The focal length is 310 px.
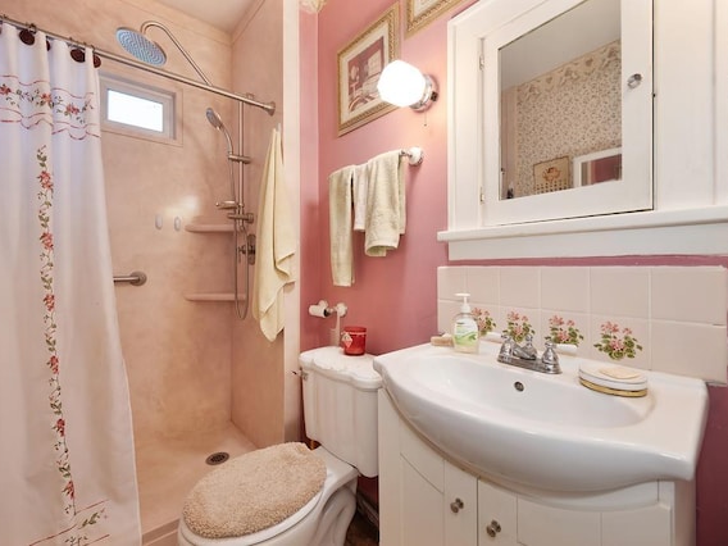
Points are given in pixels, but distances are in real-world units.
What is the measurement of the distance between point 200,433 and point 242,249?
3.83ft

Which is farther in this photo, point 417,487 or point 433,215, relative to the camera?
point 433,215

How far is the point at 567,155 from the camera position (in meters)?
0.83

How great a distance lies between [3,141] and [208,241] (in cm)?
104

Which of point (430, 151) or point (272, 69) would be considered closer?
point (430, 151)

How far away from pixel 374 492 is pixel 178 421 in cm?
130

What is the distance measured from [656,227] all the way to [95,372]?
5.56 feet

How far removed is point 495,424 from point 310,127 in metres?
1.50

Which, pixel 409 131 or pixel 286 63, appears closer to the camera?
pixel 409 131

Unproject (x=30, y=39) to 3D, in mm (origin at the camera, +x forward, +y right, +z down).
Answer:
(992, -1090, -762)

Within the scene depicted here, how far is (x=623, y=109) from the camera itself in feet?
2.37

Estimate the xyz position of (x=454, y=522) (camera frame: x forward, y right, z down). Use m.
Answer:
(0.63, 0.18, 0.50)

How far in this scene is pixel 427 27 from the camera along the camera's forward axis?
1.09 meters

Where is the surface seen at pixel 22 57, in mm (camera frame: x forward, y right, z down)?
(992, -1117, -704)

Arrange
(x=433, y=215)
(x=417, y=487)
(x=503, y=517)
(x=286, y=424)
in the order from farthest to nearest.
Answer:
(x=286, y=424), (x=433, y=215), (x=417, y=487), (x=503, y=517)

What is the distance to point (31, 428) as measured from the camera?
99 cm

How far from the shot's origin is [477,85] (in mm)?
971

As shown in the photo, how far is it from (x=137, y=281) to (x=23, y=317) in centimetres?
73

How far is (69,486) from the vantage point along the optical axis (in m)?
1.01

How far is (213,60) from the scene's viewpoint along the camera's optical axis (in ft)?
6.36

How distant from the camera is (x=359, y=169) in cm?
122

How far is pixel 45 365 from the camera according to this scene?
1.00 m

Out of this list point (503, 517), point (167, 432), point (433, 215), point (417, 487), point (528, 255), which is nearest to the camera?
point (503, 517)
